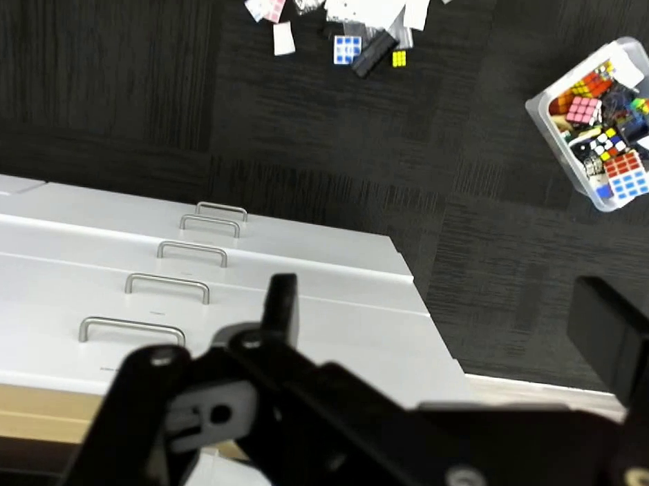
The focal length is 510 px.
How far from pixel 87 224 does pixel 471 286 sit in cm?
96.9

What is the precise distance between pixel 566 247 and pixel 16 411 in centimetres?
131.6

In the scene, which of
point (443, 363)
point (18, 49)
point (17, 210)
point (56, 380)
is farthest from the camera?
point (18, 49)

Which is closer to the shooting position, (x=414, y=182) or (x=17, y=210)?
(x=17, y=210)

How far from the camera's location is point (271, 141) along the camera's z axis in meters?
1.259

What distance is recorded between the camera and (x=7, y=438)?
17.16 inches

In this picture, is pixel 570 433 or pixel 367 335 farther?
pixel 367 335

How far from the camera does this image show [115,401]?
0.312 feet

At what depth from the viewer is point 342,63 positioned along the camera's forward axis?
1.205 meters

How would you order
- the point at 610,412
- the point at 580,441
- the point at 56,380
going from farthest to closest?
the point at 610,412 > the point at 56,380 > the point at 580,441

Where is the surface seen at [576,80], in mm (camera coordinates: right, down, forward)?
(567, -367, 1123)

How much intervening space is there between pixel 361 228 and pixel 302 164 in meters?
0.230

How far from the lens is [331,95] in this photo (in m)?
1.229

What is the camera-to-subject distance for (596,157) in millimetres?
1176

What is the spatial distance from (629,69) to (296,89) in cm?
75.2

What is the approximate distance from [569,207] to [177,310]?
1091 millimetres

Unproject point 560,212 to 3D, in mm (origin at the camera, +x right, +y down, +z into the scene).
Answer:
(630, -81, 1336)

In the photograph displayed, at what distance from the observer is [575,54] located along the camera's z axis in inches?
47.75

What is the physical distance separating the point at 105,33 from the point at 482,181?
97.4cm

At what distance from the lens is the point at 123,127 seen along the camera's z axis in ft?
4.067

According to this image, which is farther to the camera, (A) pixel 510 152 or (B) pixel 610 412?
(B) pixel 610 412

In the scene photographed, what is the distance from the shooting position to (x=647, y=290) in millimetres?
1416

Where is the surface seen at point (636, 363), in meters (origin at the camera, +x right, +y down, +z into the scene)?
(0.078, 0.030, 0.124)
